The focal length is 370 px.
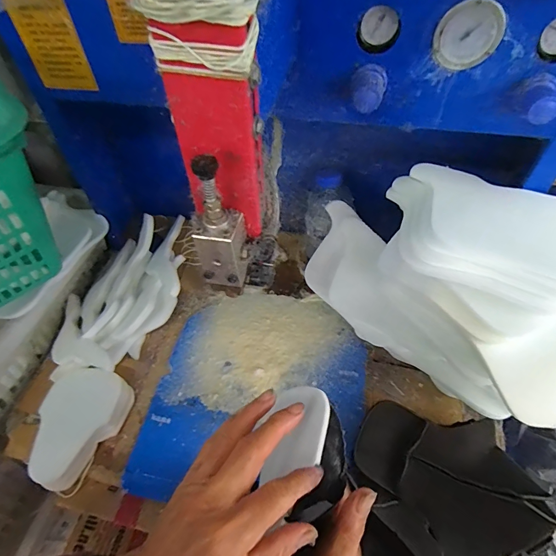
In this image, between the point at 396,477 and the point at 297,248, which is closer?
the point at 396,477

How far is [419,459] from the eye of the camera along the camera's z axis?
1.478ft

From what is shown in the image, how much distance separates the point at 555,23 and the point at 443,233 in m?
0.213

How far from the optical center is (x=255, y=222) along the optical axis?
1.041 ft

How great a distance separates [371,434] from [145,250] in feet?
1.547

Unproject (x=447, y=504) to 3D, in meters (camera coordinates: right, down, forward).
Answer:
(0.186, 0.249, 0.414)

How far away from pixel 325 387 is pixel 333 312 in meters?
0.130

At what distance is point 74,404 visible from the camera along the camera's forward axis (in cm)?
49.1

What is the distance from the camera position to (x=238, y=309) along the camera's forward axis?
2.018ft

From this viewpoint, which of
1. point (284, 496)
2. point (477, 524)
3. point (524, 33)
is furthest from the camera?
point (477, 524)

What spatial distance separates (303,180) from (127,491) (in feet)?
1.726

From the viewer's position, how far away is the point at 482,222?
1.454ft

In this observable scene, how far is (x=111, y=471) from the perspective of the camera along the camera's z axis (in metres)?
0.476

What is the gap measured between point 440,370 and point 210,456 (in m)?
0.328

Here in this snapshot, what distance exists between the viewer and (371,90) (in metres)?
0.357

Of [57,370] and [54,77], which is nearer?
[54,77]

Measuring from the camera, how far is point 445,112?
15.71 inches

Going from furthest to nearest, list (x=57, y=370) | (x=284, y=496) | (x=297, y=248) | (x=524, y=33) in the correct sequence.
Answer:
1. (x=297, y=248)
2. (x=57, y=370)
3. (x=524, y=33)
4. (x=284, y=496)

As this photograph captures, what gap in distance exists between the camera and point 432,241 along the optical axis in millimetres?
441

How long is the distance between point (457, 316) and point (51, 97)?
1.925 feet

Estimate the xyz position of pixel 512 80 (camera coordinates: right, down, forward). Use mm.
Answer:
(230, -194, 364)

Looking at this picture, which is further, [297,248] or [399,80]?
[297,248]

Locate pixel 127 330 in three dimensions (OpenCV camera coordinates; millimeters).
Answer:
(-230, 80, 551)
